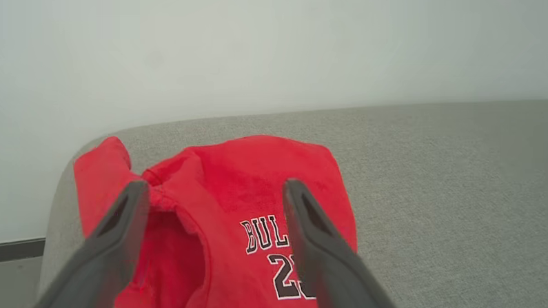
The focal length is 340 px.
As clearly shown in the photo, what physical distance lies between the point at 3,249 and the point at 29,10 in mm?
466

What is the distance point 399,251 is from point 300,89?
0.315 metres

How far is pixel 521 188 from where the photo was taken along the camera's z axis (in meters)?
0.417

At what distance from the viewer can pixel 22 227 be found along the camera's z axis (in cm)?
59.1

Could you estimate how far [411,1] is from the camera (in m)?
0.502

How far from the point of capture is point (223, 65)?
0.491 meters

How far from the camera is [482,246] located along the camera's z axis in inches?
13.09

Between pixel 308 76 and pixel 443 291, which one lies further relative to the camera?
pixel 308 76

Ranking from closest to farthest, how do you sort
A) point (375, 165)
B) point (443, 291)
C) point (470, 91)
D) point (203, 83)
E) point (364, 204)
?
point (443, 291) < point (364, 204) < point (375, 165) < point (203, 83) < point (470, 91)

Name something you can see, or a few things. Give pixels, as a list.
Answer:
- red jersey (228, 252)

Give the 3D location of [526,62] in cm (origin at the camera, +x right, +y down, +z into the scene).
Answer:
(42.5, -15.4, 63.5)

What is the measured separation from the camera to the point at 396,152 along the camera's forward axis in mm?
430

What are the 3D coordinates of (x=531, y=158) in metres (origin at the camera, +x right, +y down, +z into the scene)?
(0.327, 0.007, 0.472)

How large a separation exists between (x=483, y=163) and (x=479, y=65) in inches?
9.51

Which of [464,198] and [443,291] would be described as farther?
[464,198]

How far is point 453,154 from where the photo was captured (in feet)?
1.477

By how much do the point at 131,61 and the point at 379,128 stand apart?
0.343 metres

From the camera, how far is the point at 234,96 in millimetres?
528
